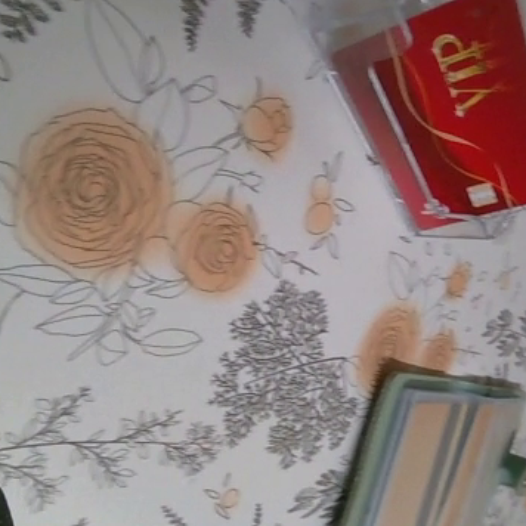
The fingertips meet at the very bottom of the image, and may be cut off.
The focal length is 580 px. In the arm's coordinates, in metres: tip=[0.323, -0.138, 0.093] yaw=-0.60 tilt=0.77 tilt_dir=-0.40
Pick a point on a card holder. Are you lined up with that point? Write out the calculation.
Card holder: at (429, 477)
Spot straight below the gripper: (75, 366)
Error right in the image ≈ 0.157 m
Error up in the image ≈ -0.106 m
Image right, in the arm's axes = (cos(yaw), sin(yaw)) = (cos(-0.60), sin(-0.60)) = (0.825, -0.565)
Image up, in the arm's axes = (-sin(yaw), cos(yaw)) = (0.565, 0.825)
Move = error right * image right + error up * image up = 0.157 * (0.825, -0.565) + (-0.106) * (0.565, 0.825) = (0.070, -0.176) m
New position = tip + move = (0.323, -0.138) + (0.070, -0.176) = (0.393, -0.314) m
Length of the move = sqrt(0.070^2 + (-0.176)^2) = 0.189 m
Lined up (within 0.02 m)? 0.189 >= 0.02, so no
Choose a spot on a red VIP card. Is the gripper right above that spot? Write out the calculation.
Red VIP card: at (466, 99)
Spot straight below the gripper: (75, 366)
Error right in the image ≈ 0.121 m
Error up in the image ≈ 0.064 m
Image right, in the arm's axes = (cos(yaw), sin(yaw)) = (cos(-0.60), sin(-0.60)) = (0.825, -0.565)
Image up, in the arm's axes = (-sin(yaw), cos(yaw)) = (0.565, 0.825)
Move = error right * image right + error up * image up = 0.121 * (0.825, -0.565) + 0.064 * (0.565, 0.825) = (0.136, -0.016) m
New position = tip + move = (0.323, -0.138) + (0.136, -0.016) = (0.459, -0.154) m
Length of the move = sqrt(0.136^2 + (-0.016)^2) = 0.137 m
Lined up (within 0.02 m)? 0.137 >= 0.02, so no
